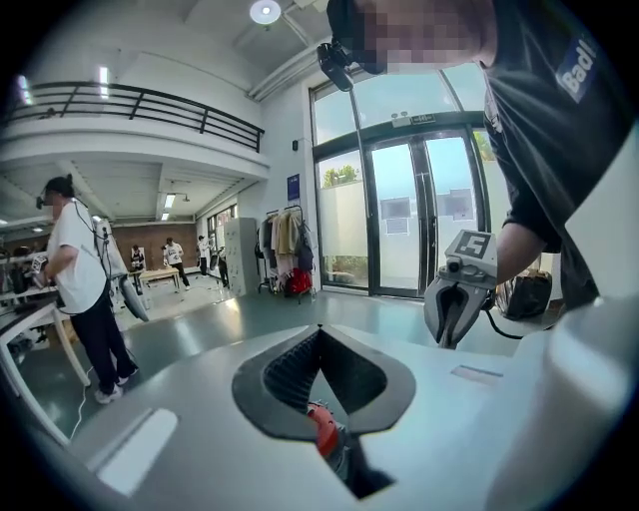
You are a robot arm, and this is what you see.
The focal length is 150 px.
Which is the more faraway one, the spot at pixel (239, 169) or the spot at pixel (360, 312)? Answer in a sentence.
It would be the spot at pixel (239, 169).

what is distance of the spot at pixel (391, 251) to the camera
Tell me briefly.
2.21 m from the camera.

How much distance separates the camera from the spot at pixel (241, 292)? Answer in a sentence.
The spot at pixel (241, 292) sits about 3.28 m away.

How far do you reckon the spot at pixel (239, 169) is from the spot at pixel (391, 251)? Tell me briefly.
3.11 m

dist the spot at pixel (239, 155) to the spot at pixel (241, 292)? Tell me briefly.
2.97 m

